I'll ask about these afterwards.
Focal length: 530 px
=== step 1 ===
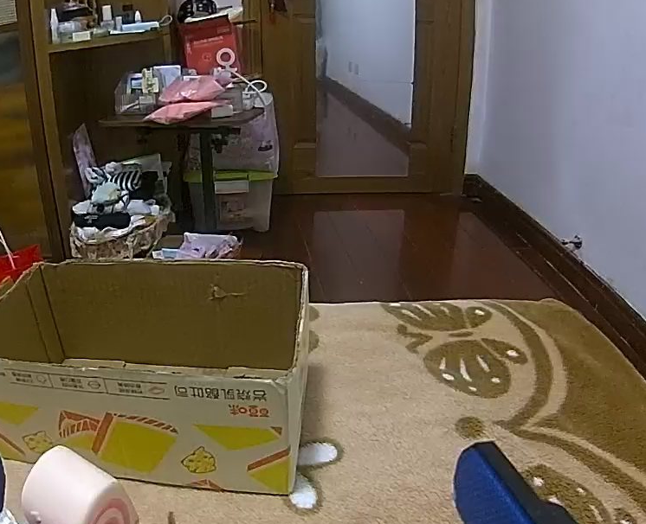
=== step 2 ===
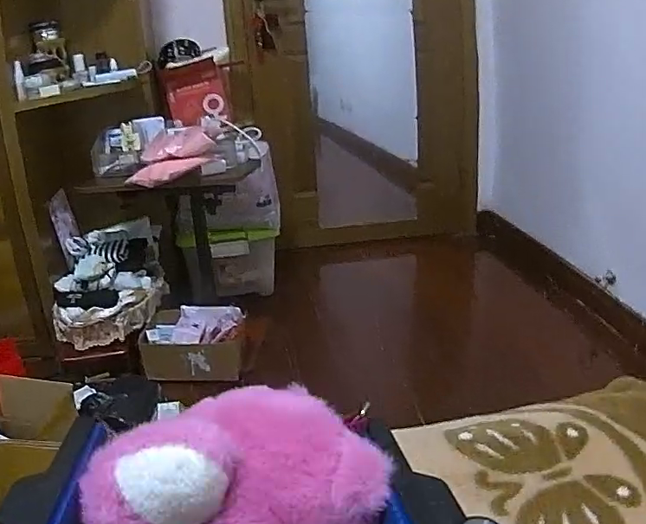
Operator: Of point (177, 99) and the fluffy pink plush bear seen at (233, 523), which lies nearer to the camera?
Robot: The fluffy pink plush bear seen at (233, 523).
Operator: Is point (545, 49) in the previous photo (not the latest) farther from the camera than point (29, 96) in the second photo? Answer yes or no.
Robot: Yes.
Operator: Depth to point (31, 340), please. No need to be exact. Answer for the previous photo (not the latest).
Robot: About 41 cm.
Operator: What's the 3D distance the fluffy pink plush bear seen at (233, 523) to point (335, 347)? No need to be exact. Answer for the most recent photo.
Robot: About 134 cm.
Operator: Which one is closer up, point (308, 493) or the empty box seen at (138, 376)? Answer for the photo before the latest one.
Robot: The empty box seen at (138, 376).
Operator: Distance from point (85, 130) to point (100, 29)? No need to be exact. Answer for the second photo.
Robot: About 28 cm.
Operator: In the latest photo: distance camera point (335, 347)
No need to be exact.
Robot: About 141 cm.
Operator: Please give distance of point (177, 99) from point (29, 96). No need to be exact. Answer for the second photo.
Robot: About 54 cm.
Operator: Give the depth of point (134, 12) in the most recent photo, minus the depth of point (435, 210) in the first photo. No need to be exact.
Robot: -90 cm.
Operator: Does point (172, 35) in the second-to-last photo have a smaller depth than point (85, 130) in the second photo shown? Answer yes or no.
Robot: No.
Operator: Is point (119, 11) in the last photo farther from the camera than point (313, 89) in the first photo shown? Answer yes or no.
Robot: No.
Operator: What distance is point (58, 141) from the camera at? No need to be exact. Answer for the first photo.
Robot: About 130 cm.
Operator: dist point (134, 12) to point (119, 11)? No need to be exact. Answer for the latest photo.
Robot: About 4 cm.
